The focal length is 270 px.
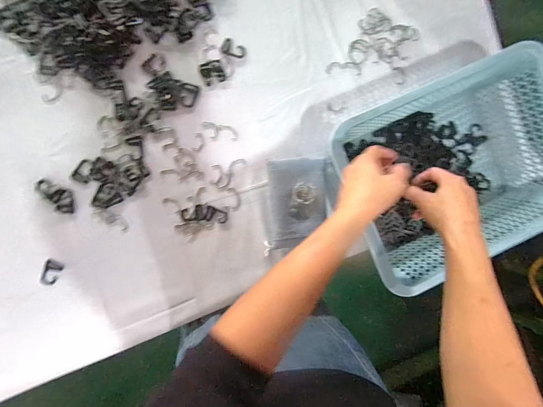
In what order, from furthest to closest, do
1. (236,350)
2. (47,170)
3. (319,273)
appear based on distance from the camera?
(47,170) → (319,273) → (236,350)

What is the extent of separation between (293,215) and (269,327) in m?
0.267

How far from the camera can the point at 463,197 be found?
32.4 cm

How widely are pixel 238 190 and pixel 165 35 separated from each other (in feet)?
0.972

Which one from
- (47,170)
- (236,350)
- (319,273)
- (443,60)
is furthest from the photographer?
(443,60)

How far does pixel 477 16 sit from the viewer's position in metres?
0.522

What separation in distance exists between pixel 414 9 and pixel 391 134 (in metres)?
0.245

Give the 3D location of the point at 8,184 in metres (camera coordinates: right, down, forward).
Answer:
(-0.440, -0.031, 0.445)

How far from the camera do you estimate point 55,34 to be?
43.7 cm

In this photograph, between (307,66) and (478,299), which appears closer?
(478,299)

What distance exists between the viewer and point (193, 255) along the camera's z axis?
0.489 meters

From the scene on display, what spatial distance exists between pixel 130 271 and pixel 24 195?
215 mm

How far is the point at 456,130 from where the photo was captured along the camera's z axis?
1.756 ft

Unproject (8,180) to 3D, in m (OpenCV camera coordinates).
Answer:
(-0.438, -0.039, 0.443)

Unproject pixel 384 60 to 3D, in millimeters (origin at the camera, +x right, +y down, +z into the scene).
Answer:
(217, -274, 511)

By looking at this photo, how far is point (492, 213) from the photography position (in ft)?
1.679

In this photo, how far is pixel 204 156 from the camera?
485 mm

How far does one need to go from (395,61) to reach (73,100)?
58.7 centimetres

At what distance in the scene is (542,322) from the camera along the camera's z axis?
105.9cm

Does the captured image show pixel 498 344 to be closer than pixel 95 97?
Yes

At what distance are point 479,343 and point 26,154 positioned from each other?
0.679 meters

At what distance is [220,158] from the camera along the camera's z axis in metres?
0.489
